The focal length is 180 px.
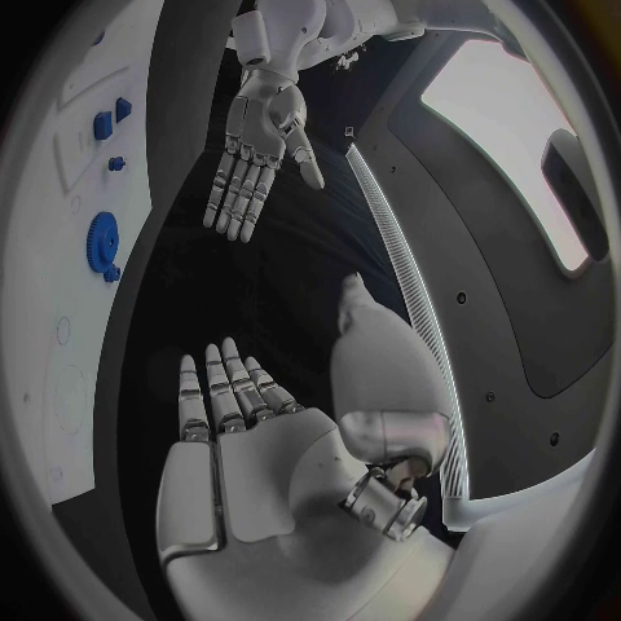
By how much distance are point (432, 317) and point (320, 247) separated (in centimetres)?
93.1

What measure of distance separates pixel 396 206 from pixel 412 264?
0.568m

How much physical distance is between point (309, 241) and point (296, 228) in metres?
0.103

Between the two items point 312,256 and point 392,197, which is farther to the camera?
point 392,197

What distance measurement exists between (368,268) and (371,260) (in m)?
0.123

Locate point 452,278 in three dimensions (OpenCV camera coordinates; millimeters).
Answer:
(1087, -190, 1025)

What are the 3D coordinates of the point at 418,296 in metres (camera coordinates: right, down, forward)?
(0.889, -0.088, 1.214)

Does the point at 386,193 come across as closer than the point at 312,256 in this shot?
No

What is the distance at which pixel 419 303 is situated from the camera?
47.00 inches

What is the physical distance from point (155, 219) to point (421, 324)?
1.508 m

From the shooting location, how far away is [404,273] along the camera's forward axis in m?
1.356

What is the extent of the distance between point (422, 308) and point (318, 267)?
0.857 metres

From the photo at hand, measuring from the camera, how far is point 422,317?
3.786ft

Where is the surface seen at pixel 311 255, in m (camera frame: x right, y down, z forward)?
(0.028, -0.261, 1.008)

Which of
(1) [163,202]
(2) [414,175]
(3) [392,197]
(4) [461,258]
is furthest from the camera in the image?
(3) [392,197]

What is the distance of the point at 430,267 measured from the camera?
1.189 metres

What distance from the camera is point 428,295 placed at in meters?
1.179

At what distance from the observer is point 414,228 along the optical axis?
4.378 feet

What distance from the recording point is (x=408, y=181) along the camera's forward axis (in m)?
1.399

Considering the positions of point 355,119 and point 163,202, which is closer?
point 163,202

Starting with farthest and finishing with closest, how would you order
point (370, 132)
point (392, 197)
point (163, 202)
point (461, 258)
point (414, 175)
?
point (370, 132), point (392, 197), point (414, 175), point (461, 258), point (163, 202)

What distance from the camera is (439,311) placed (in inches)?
42.98

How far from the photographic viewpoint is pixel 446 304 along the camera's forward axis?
1045 millimetres
